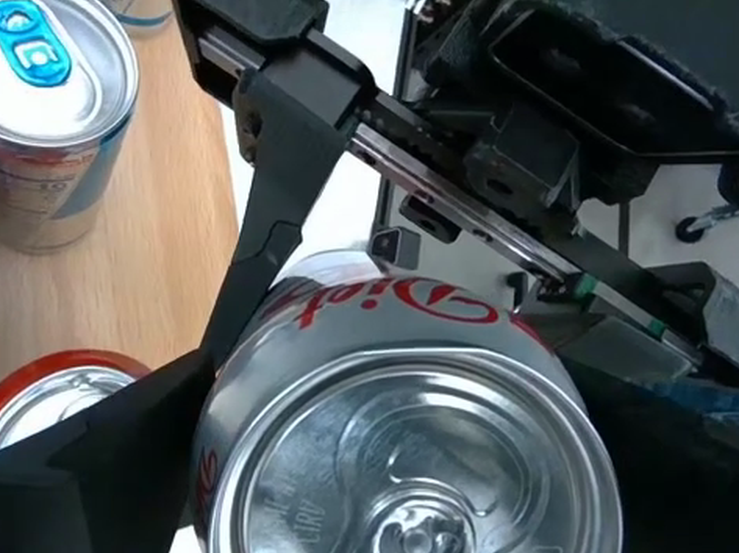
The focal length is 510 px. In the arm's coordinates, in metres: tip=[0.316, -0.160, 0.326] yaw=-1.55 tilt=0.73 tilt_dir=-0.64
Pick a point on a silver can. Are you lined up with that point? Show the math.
Silver can: pixel (399, 441)
Where the gripper would land if it went straight down: (365, 369)
Error right in the picture ≈ -0.017 m (measured in the arm's xy plane; from this camera angle, the point appears right of the landing spot)
Error up in the picture ≈ -0.011 m
Picture right, in the arm's axes = (cos(yaw), sin(yaw)) = (cos(-1.55), sin(-1.55)) = (0.021, -1.000)
Picture up, in the arm's axes = (-sin(yaw), cos(yaw)) = (1.000, 0.021)
Move = error right × picture right + error up × picture up = -0.017 × (0.021, -1.000) + (-0.011) × (1.000, 0.021) = (-0.011, 0.017) m
New position = tip + move = (0.316, -0.160) + (-0.011, 0.017) = (0.305, -0.143) m
Length of the move = √((-0.011)² + 0.017²) = 0.02025 m
Lined up (within 0.02 m)? 0.02025 ≥ 0.02, so no
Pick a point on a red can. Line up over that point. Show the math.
Red can: pixel (72, 378)
Where the gripper would land if it went straight down: (365, 369)
Error right in the picture ≈ -0.054 m
Error up in the picture ≈ -0.001 m
Picture right, in the arm's axes = (cos(yaw), sin(yaw)) = (cos(-1.55), sin(-1.55)) = (0.021, -1.000)
Picture up, in the arm's axes = (-sin(yaw), cos(yaw)) = (1.000, 0.021)
Move = error right × picture right + error up × picture up = -0.054 × (0.021, -1.000) + (-0.001) × (1.000, 0.021) = (-0.002, 0.054) m
New position = tip + move = (0.316, -0.160) + (-0.002, 0.054) = (0.314, -0.106) m
Length of the move = √((-0.002)² + 0.054²) = 0.054 m
Lined up already (within 0.02 m)? 0.054 ≥ 0.02, so no
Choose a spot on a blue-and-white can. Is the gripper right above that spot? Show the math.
Blue-and-white can: pixel (138, 17)
Where the gripper would land if it went straight down: (365, 369)
Error right in the picture ≈ -0.035 m
Error up in the picture ≈ 0.192 m
Picture right, in the arm's axes = (cos(yaw), sin(yaw)) = (cos(-1.55), sin(-1.55)) = (0.021, -1.000)
Picture up, in the arm's axes = (-sin(yaw), cos(yaw)) = (1.000, 0.021)
Move = error right × picture right + error up × picture up = -0.035 × (0.021, -1.000) + 0.192 × (1.000, 0.021) = (0.191, 0.039) m
New position = tip + move = (0.316, -0.160) + (0.191, 0.039) = (0.507, -0.121) m
Length of the move = √(0.191² + 0.039²) = 0.195 m
Lined up (within 0.02 m)? 0.195 ≥ 0.02, so no
